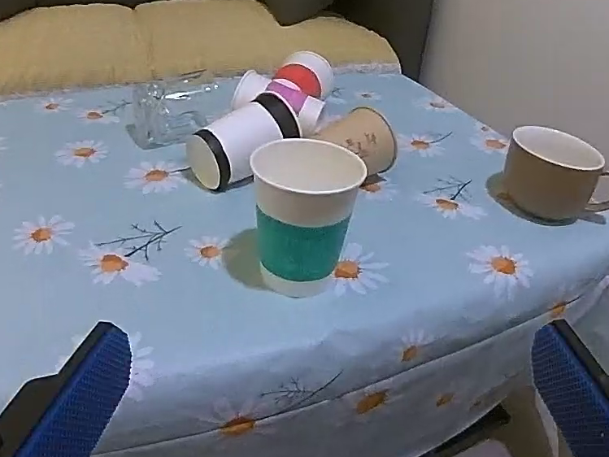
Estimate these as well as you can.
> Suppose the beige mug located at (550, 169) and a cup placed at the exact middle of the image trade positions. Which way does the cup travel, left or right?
right
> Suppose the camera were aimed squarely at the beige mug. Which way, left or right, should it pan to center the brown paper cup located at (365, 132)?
left
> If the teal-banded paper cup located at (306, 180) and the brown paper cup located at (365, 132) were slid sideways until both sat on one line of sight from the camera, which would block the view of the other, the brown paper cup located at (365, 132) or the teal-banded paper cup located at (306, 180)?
the teal-banded paper cup
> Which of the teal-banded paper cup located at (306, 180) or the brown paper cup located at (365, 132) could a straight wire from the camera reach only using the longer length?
the brown paper cup
